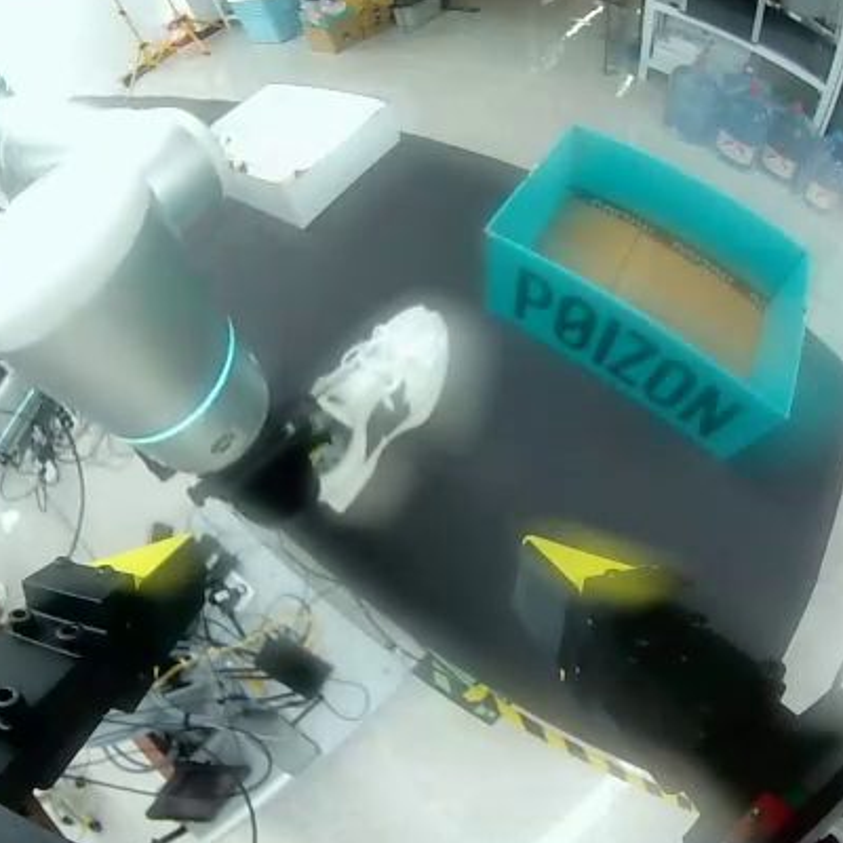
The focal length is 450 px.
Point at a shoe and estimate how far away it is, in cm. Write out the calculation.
Position in the image: (382, 393)
Endpoints: (337, 369), (406, 431)
Span in pixels = √((406 - 337)² + (431 - 369)²) = 93 px
True span ≈ 11.0 cm
Distance = focal length × true span / span in pixels = 450 × 11.0 / 93 = 53.2 cm
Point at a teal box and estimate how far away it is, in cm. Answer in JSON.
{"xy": [597, 329], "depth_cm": 45.6}
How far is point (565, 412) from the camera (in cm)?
52.0
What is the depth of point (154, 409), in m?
0.19
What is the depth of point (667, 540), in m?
0.42
